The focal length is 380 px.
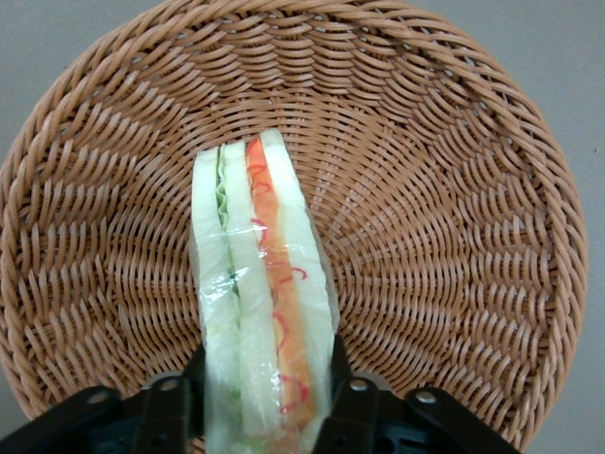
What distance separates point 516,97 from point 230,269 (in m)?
0.147

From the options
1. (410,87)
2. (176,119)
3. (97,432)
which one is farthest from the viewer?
(176,119)

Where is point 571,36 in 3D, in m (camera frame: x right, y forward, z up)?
(0.159, 0.223, 0.112)

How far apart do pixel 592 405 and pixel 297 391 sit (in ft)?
0.800

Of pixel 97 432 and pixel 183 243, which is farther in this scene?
pixel 183 243

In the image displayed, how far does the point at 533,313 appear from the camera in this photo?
0.630 feet

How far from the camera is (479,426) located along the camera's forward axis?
3.74 inches

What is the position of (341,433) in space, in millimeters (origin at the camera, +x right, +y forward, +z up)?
(9, 87, -48)

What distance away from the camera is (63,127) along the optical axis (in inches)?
6.89

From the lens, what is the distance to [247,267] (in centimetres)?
14.4

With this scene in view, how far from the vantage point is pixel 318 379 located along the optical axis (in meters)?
0.131

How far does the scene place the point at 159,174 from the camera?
0.712ft

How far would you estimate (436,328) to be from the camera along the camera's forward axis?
227 millimetres

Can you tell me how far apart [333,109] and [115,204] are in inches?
5.39

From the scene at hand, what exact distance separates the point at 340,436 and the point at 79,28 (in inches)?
9.88

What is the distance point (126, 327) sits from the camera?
228mm

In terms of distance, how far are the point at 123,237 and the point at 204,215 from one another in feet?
0.306

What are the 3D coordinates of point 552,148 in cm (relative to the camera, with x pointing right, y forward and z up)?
(11.5, 17.2, 3.6)

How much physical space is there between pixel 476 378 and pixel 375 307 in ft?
0.226

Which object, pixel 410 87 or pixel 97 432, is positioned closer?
pixel 97 432

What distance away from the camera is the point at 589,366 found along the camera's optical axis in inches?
9.81

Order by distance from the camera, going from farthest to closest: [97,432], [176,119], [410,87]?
[176,119] → [410,87] → [97,432]

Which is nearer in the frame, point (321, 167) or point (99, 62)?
point (99, 62)
